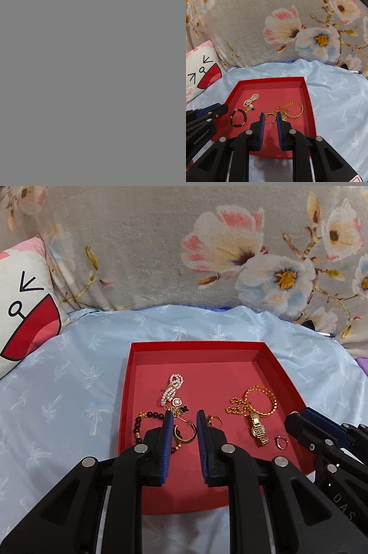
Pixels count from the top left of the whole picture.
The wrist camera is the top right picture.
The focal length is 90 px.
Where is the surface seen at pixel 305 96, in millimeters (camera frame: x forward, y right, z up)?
(259, 88, -17)

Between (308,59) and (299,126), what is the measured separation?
0.33 m

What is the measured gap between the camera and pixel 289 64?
413 mm

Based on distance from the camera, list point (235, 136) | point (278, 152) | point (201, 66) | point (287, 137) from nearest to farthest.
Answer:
1. point (287, 137)
2. point (278, 152)
3. point (235, 136)
4. point (201, 66)

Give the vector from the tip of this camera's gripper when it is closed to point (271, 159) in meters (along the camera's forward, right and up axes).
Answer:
(0.016, 0.000, -0.107)

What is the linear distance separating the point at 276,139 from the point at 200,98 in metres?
0.46

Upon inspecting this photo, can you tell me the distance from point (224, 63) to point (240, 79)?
0.28 metres

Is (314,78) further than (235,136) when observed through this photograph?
Yes

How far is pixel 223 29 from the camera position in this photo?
1.033 feet

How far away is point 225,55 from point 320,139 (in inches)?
24.36

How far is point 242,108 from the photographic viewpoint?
267 millimetres

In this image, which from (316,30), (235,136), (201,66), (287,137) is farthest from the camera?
(201,66)

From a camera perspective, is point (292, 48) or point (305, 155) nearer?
point (305, 155)

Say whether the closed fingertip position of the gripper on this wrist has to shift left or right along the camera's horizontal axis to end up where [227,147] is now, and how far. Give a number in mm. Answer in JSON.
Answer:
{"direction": "left", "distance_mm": 33}

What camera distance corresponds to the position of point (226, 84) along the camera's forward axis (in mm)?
372

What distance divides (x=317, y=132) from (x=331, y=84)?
193mm

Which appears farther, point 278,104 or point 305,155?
point 278,104

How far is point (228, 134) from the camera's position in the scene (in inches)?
7.66

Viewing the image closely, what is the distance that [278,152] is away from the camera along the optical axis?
15.8 centimetres

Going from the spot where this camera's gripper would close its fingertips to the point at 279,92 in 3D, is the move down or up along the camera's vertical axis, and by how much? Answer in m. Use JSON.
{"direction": "up", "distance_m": 0.037}

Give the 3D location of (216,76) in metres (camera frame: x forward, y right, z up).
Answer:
(0.429, -0.361, 0.090)

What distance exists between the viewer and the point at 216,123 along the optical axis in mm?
179

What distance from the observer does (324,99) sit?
252mm

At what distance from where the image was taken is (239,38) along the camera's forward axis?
0.36m

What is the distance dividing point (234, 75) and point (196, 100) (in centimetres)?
28.4

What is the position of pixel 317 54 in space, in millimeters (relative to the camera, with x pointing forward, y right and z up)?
(361, 196, 175)

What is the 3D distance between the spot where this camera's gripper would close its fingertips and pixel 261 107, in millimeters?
143
